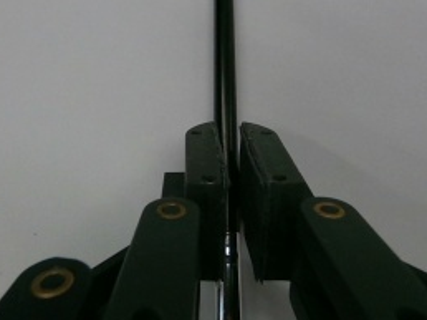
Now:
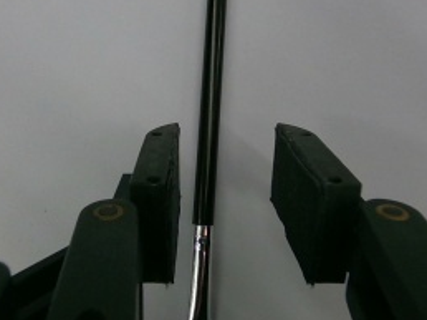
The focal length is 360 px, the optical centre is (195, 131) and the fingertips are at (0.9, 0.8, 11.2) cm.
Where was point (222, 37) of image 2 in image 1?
[232, 41]
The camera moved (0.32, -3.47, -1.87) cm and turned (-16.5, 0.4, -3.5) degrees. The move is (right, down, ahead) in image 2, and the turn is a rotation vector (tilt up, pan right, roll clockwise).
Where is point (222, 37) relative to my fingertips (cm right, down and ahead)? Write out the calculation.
In image 1: (232, 41)
Lens distortion: small
With the camera's turn undone = (232, 41) rotated by (16.5, -0.4, 3.5) degrees = (243, -78)
Parallax in y = -78 − 37 = -115 px
Pixels from centre = -78 − 131 = -209 px
Depth = (focal length × move down − pixels from centre × move ahead) ÷ parallax = (360 × (-3.47) − (-209) × (-1.87)) ÷ (-115) = (-1249.2 − 390.83) ÷ (-115) = -1640.03 ÷ (-115) = 14.3 cm
Right of the camera = (x − centre x) × depth ÷ focal length = (222 − 195) × 14.3 ÷ 360 = 1.1 cm
Down from the camera = (y − centre y) × depth ÷ focal length = (37 − 131) × 14.3 ÷ 360 = -3.7 cm
Offset = (right, down, depth) − fingertips = (1.1, -3.7, 14.3) − (0.9, 0.8, 11.2) = (0.2, -4.5, 3.1) cm
If I closed now, would that point be between the fingertips? no
